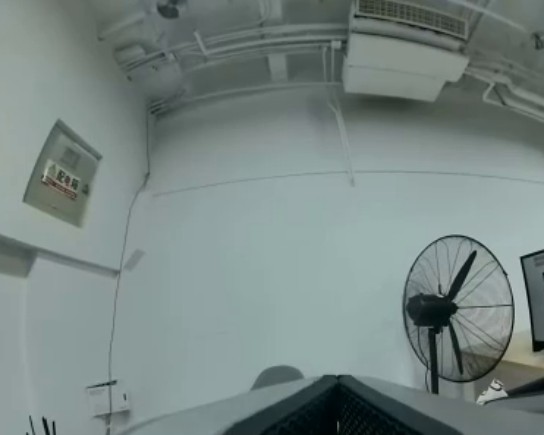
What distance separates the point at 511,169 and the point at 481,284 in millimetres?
1883

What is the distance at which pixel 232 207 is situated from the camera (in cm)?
179.0

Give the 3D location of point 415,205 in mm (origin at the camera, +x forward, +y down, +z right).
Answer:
(1510, -137, 1101)

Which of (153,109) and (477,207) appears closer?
(477,207)

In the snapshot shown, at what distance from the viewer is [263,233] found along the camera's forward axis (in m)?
1.64

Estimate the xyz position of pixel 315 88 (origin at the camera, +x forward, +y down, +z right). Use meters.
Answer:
(2.202, -1.348, 0.386)

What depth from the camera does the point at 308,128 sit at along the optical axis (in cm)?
200.5

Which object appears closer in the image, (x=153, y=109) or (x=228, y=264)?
(x=228, y=264)

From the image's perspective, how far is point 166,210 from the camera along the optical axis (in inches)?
75.47

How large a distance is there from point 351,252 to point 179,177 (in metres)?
1.59

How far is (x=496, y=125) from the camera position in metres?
1.75

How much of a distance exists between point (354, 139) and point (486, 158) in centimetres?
138.6

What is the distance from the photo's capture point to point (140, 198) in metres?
1.94

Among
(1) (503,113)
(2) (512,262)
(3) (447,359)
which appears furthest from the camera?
(1) (503,113)

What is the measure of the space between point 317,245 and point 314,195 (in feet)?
1.32

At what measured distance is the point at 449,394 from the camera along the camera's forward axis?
0.87 metres

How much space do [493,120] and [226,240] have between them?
3.18 meters

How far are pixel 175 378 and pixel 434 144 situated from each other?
293.0cm

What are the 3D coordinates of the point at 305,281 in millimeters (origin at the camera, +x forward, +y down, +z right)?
(1432, 429, 216)

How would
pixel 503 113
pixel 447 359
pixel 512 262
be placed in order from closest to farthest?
1. pixel 447 359
2. pixel 512 262
3. pixel 503 113

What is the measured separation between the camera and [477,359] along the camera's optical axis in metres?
0.60

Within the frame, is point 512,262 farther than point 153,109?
No

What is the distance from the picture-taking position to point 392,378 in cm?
103.1
